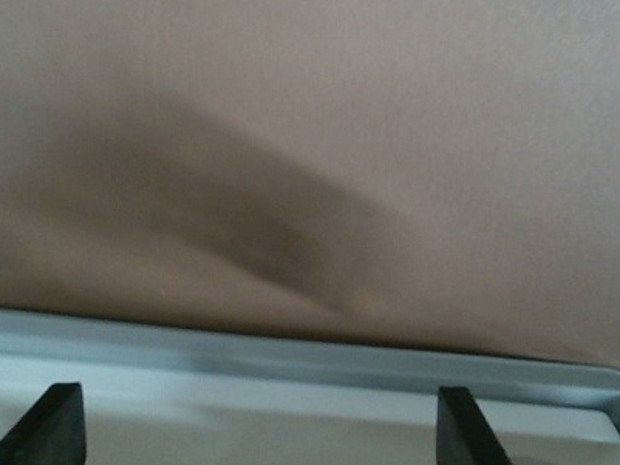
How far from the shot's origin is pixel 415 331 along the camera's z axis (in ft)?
0.680

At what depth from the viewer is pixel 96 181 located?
0.579 feet

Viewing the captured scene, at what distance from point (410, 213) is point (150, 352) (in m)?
0.092

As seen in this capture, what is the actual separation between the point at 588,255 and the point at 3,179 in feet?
0.593

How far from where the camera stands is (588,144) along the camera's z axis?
0.556 feet

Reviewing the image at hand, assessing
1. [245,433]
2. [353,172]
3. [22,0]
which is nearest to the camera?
[22,0]

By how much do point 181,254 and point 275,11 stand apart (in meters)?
0.082

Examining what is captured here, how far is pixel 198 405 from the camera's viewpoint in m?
0.188

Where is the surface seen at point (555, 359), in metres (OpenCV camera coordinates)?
(0.086, 0.044, 0.214)

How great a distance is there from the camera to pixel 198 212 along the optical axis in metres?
0.182

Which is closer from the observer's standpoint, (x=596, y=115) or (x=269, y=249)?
(x=596, y=115)

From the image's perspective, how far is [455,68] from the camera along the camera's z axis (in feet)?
0.517

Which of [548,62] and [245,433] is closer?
[548,62]

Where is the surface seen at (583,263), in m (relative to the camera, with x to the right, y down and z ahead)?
(0.087, 0.010, 0.192)

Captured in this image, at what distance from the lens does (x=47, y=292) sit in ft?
0.652

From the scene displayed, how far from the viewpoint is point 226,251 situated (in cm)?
18.9

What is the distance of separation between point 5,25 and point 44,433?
4.03 inches

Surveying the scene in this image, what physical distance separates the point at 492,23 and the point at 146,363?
142mm

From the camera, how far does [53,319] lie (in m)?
0.198

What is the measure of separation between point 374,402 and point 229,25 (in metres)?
0.124

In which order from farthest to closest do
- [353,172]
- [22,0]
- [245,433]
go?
[245,433], [353,172], [22,0]

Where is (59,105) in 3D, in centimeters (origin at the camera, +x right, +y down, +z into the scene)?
(-7.0, -3.5, 16.3)
